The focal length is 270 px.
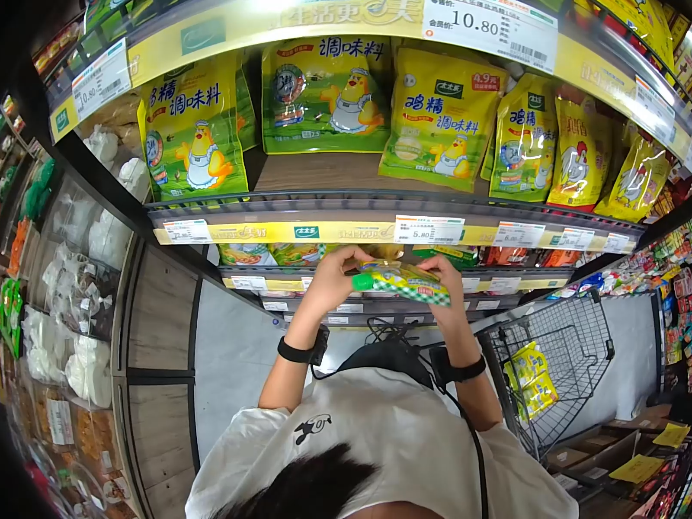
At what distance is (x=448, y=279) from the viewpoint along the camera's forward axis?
0.389m

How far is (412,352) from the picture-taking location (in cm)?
57.4

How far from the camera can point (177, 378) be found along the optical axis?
1.160 meters

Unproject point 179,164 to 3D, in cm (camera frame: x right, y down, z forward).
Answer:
(-21.5, -12.0, 27.7)

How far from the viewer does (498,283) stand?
0.534 m

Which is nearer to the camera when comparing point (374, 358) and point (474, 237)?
point (474, 237)

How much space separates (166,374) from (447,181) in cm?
149.0

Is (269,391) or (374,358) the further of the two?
(374,358)

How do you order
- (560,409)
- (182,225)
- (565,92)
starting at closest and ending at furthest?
1. (565,92)
2. (182,225)
3. (560,409)

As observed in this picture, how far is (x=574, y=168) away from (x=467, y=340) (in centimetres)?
29.5

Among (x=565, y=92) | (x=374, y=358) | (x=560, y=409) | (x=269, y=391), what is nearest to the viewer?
(x=565, y=92)

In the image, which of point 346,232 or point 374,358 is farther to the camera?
point 374,358

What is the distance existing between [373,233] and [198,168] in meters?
0.236

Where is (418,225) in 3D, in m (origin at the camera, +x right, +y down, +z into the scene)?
(0.086, -0.041, 0.308)

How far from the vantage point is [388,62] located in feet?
0.822

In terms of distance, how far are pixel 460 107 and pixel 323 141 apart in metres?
0.175

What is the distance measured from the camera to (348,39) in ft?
0.724

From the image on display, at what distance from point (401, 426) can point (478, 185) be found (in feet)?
1.046

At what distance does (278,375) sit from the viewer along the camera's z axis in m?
0.362

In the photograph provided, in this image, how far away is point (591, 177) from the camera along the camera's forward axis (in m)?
0.246

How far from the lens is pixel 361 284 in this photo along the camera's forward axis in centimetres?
34.0

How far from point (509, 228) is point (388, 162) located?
181mm

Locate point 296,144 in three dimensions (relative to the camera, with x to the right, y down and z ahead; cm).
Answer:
(-6.9, -15.2, 32.7)
